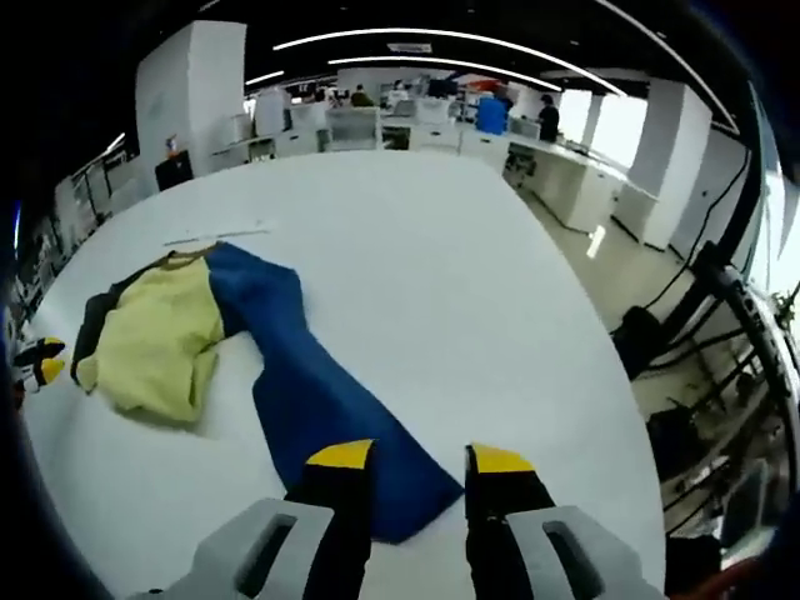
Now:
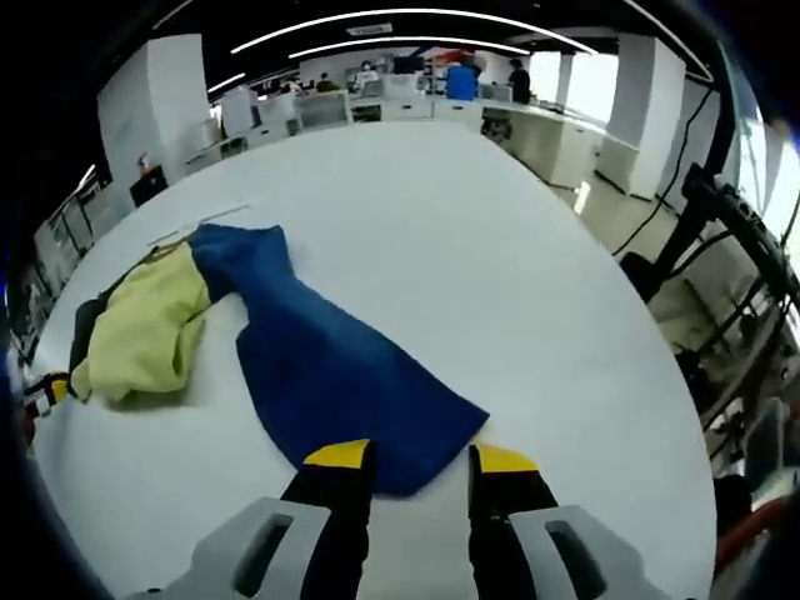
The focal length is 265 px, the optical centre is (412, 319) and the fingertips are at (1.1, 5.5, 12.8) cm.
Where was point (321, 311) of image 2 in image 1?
[332, 375]
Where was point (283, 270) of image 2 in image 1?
[297, 321]
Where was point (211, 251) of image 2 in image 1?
[228, 283]
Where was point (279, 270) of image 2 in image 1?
[294, 321]
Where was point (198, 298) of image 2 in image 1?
[212, 331]
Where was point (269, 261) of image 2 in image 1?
[284, 309]
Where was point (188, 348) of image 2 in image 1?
[202, 381]
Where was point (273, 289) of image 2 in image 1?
[287, 341]
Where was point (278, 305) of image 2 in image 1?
[292, 360]
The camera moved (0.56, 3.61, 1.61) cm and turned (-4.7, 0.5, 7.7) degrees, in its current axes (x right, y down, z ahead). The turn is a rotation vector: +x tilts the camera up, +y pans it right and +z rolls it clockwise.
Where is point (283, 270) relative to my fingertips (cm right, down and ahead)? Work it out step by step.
Same point in image 1: (297, 321)
Lens distortion: too large to triangulate
Depth by eye ≈ 18.4 cm
Right of the camera ≈ -10.0 cm
Down from the camera ≈ -3.8 cm
Offset = (right, down, depth) − fingertips = (-10.0, -3.8, 18.4) − (1.1, 5.5, 12.8) = (-11.1, -9.3, 5.6) cm
Between the fingers? no
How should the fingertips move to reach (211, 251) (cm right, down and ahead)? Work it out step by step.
Same point in image 1: (228, 283)
Lens distortion: too large to triangulate
Depth by eye ≈ 19.9 cm
Right of the camera ≈ -19.8 cm
Down from the camera ≈ -6.7 cm
Offset = (right, down, depth) − fingertips = (-19.8, -6.7, 19.9) − (1.1, 5.5, 12.8) = (-20.9, -12.2, 7.1) cm
Between the fingers? no
